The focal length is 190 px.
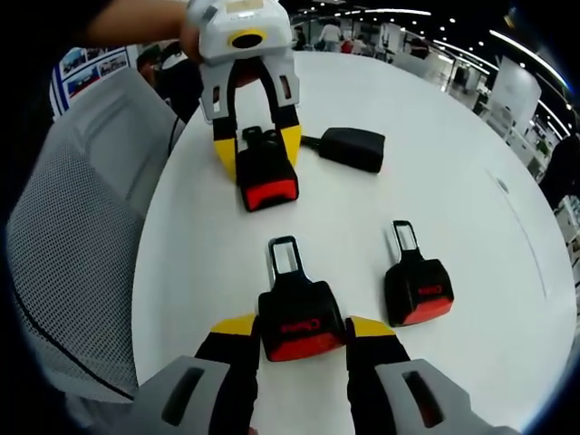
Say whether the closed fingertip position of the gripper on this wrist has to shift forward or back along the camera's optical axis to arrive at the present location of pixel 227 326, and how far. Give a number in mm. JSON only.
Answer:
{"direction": "back", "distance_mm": 40}

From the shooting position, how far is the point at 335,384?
0.10 meters

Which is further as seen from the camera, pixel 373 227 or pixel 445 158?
pixel 445 158

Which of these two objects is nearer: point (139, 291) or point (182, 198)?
point (139, 291)

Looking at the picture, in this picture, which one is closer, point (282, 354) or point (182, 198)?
point (282, 354)

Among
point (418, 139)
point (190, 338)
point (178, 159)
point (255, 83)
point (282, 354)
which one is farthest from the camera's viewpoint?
point (255, 83)

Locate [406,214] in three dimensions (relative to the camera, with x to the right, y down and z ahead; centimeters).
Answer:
(11.9, -1.1, 18.2)

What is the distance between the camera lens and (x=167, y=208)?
0.19 metres

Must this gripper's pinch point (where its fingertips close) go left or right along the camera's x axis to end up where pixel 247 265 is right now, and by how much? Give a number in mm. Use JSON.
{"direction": "left", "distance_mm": 43}

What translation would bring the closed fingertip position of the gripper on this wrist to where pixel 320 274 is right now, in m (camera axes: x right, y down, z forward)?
(0.016, -0.022, 0.025)

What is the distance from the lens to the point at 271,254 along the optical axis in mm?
156

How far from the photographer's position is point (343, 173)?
213 millimetres

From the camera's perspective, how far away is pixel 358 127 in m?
0.28

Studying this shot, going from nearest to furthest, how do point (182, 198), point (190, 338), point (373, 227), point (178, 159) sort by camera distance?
point (190, 338)
point (373, 227)
point (182, 198)
point (178, 159)

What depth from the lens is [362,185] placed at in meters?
0.20

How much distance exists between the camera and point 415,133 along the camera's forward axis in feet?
0.93

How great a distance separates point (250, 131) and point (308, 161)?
0.344 feet

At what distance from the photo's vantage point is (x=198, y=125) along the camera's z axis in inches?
11.60

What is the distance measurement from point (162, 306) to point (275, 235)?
0.13 metres

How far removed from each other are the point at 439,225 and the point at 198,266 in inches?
10.03

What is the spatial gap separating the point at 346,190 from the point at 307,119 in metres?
0.17

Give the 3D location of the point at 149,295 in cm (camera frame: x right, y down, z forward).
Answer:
(-13.8, 6.7, 13.3)

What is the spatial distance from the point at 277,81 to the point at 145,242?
0.727 ft

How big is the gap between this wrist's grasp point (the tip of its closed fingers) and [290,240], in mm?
61

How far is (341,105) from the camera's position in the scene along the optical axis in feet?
1.08

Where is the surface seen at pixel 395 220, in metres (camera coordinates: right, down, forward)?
(0.096, -0.004, 0.167)

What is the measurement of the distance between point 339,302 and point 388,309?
41mm
